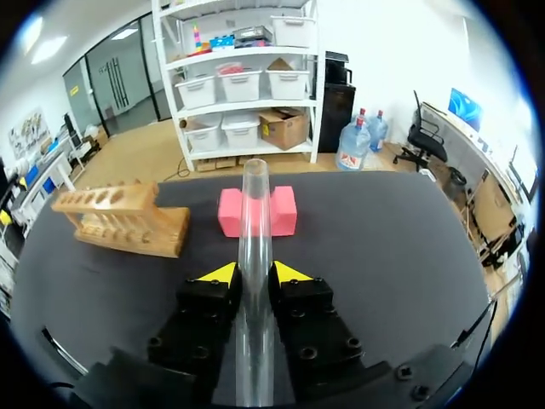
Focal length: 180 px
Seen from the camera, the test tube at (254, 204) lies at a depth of 5.0 in.
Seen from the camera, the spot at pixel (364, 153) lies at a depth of 51.2 in.
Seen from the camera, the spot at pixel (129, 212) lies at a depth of 5.1 in.
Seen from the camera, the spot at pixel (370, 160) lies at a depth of 61.2 in.
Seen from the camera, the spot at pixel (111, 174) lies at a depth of 69.4 in.
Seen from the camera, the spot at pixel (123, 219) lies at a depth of 8.3 in.
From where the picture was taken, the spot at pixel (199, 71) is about 51.9 in away.
